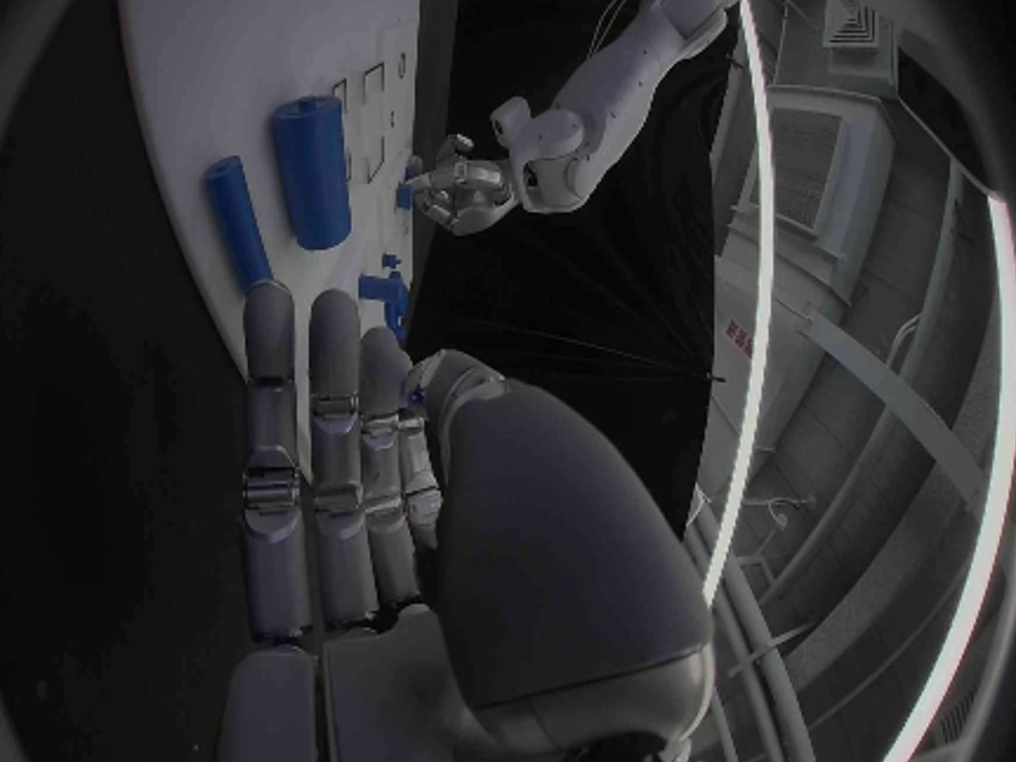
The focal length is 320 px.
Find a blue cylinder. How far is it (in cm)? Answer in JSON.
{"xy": [309, 130], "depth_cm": 10.7}
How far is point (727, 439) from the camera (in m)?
2.187
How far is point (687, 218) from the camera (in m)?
1.065
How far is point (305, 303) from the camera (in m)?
0.178
